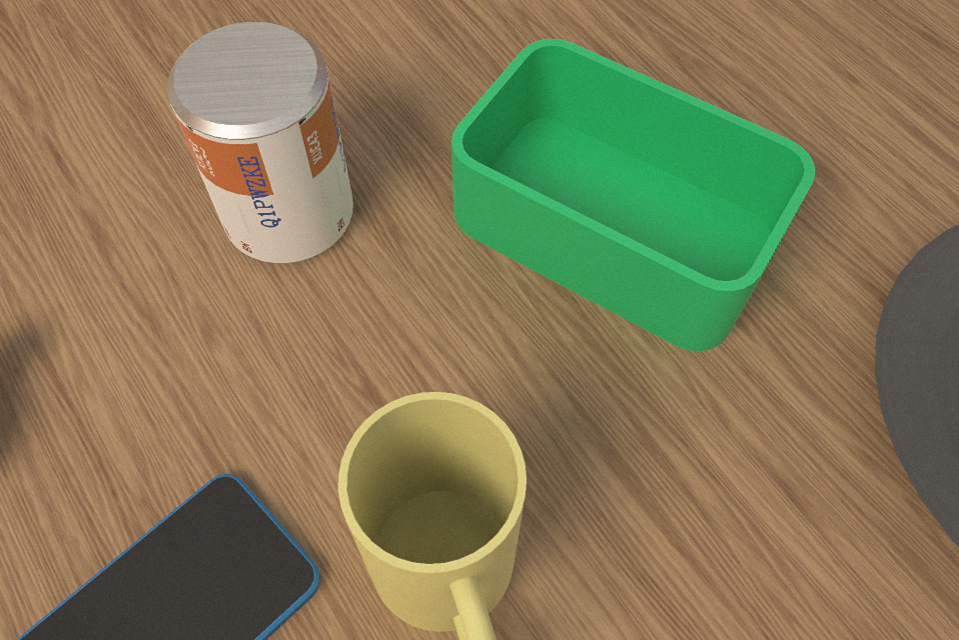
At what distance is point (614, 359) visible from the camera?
453 millimetres

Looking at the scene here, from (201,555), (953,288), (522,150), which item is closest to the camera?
(201,555)

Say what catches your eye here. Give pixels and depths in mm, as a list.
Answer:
- can [265, 139]: 390 mm

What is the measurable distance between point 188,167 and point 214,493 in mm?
208

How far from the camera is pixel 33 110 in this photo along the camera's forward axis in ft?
1.754

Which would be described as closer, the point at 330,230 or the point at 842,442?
the point at 842,442

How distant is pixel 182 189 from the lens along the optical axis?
50.5 cm

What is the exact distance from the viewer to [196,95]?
1.293 feet

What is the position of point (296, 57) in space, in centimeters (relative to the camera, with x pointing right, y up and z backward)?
(-8.6, 12.3, -40.6)

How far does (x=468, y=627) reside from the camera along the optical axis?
29.7 cm

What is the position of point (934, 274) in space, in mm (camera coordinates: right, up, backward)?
(242, 24, -461)

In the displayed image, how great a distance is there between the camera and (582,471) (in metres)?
0.422

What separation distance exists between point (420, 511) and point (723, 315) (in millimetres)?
175

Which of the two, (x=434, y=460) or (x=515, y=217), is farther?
(x=515, y=217)

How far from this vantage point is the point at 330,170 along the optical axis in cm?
43.8

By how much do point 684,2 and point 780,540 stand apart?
0.365 meters

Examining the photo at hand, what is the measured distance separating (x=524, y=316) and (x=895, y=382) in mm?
188

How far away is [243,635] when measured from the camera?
1.234 feet
